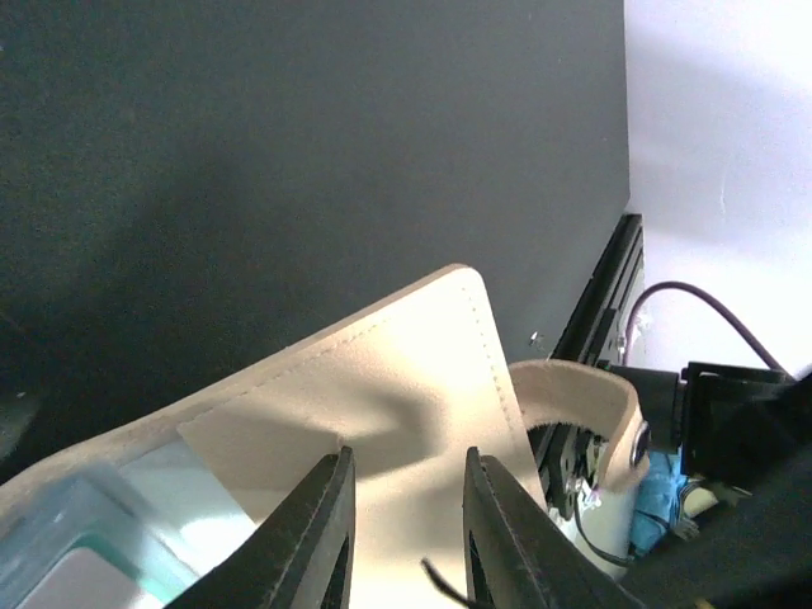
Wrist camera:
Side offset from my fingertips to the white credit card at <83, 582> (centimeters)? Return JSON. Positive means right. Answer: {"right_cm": -5.6}
